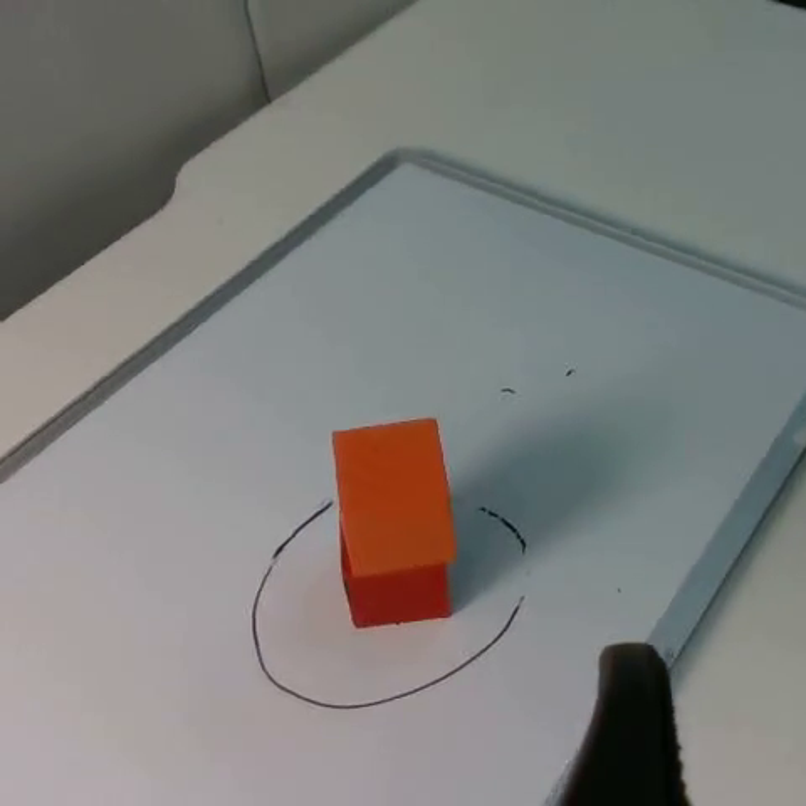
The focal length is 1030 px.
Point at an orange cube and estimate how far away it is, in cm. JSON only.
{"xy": [397, 536], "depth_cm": 46.7}
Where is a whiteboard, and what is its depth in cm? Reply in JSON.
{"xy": [628, 393], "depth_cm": 63.5}
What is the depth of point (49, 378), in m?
0.660
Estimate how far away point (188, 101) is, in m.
0.839
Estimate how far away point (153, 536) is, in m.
0.567
